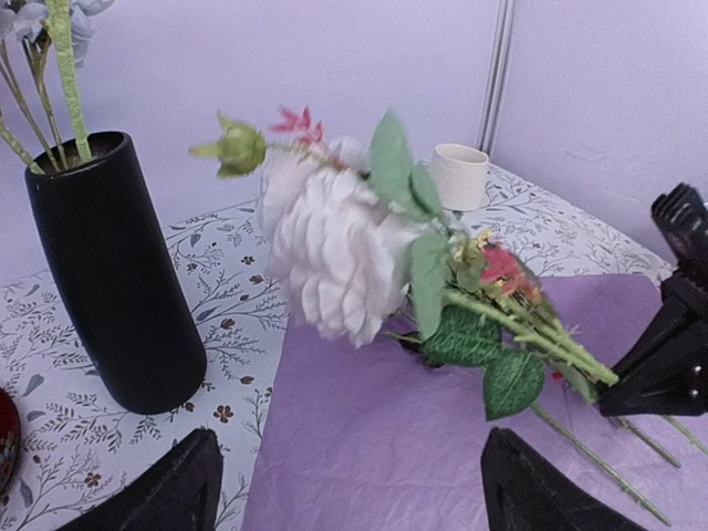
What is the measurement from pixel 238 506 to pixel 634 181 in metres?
0.81

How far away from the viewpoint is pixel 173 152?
18.02 inches

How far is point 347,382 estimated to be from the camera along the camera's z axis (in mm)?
319

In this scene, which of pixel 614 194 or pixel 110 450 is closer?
pixel 110 450

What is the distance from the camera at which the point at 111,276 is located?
0.20 m

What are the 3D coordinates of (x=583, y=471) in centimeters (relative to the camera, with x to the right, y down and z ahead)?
(19.5, 17.6, 24.0)

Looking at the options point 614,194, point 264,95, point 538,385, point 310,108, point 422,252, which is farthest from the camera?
point 614,194

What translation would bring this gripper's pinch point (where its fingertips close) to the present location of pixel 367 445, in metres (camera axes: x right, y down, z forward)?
(0.013, 0.092, 0.177)

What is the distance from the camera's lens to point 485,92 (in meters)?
0.77

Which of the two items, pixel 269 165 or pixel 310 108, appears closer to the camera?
pixel 269 165

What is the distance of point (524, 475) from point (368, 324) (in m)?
0.09

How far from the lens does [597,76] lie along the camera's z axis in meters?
0.57

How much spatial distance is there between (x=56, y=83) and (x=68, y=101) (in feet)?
1.01

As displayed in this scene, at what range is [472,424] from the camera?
287 mm

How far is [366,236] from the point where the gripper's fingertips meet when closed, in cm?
7.6

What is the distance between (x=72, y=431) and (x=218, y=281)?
23.2 cm

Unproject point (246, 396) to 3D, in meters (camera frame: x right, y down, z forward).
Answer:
(-0.089, 0.116, 0.300)

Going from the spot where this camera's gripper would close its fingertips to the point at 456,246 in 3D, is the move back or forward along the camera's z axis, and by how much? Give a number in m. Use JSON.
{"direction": "forward", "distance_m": 0.067}

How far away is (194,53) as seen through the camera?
0.40 meters

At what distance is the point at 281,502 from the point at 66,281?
20.6cm

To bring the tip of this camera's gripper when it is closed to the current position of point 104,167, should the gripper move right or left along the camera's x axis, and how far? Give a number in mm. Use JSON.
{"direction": "left", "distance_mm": 133}

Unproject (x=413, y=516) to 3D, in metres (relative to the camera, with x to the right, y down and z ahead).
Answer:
(0.044, 0.180, 0.222)

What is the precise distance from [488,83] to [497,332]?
0.77m

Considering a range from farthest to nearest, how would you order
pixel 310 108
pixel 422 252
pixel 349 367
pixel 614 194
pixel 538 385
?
pixel 614 194
pixel 310 108
pixel 349 367
pixel 538 385
pixel 422 252

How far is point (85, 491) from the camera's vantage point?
203mm

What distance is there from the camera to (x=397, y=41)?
571 millimetres

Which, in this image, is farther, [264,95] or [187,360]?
[264,95]
